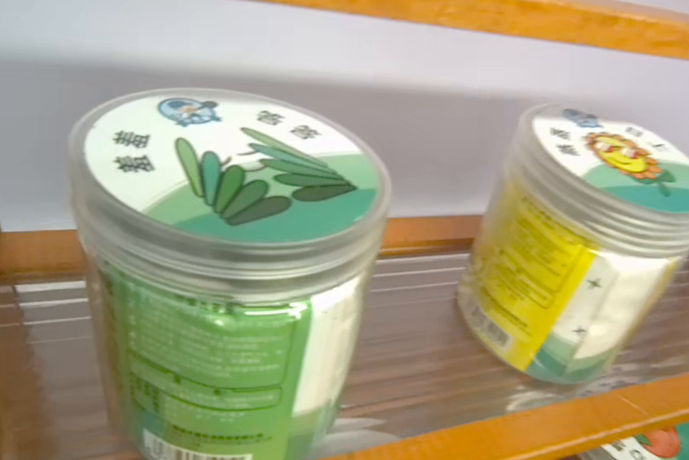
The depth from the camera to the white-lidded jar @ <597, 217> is 20.0 centimeters.
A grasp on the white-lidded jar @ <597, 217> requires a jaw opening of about 7.6 centimeters.
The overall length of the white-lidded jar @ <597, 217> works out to 11.2 centimeters.
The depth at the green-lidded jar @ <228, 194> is 14.5 centimeters.
